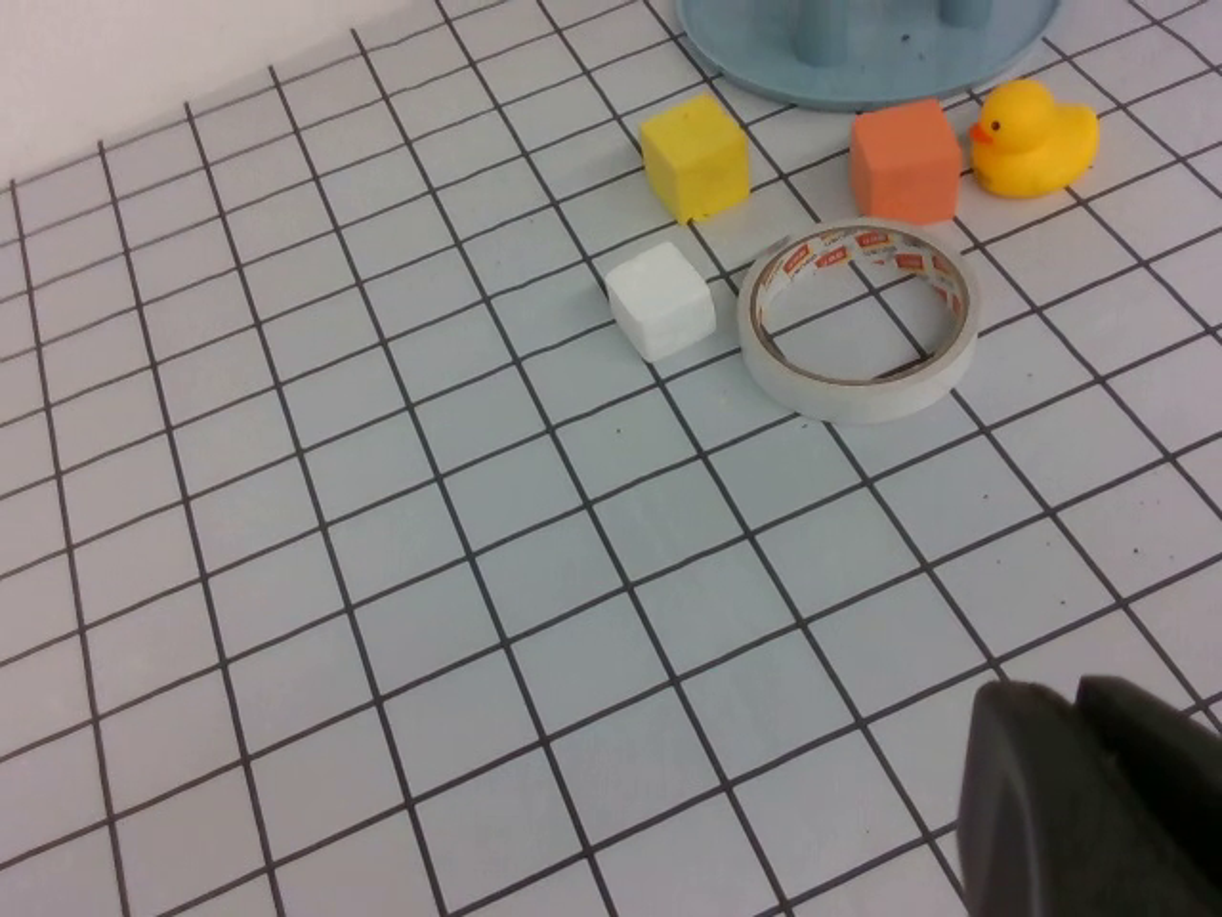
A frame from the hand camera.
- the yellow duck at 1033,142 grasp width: 2 in
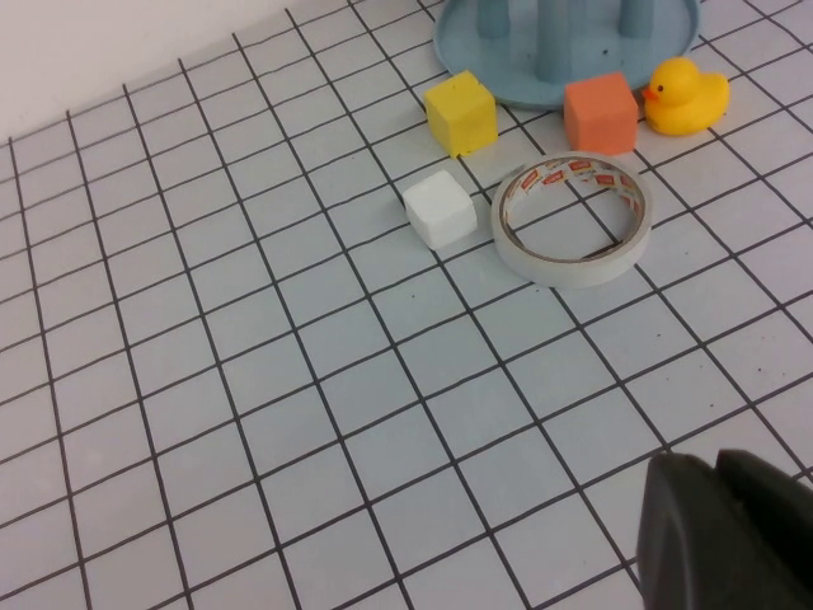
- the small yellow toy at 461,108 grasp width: 2 in
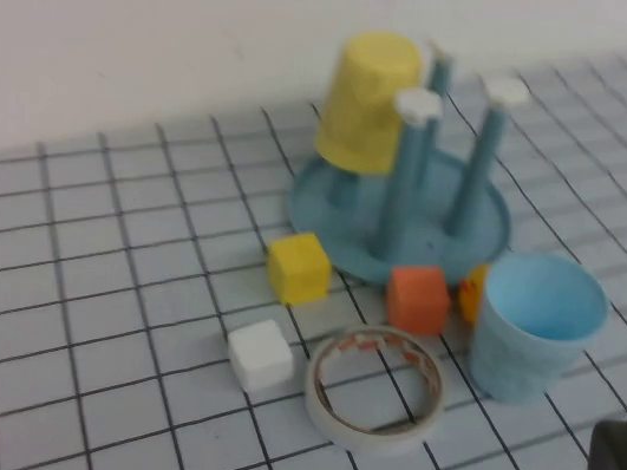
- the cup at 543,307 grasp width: 3 in
